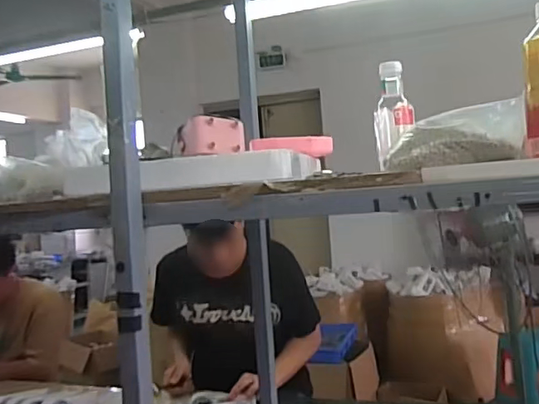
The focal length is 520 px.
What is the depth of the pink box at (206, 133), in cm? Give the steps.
Edge pixels: (176, 137), (244, 133)
Actual span ≈ 10.9 cm
Span in the image = √((244 - 176)² + (137 - 133)²) = 68 px
Depth = focal length · actual span / span in the image = 520 · 10.9 / 68 = 83.4 cm
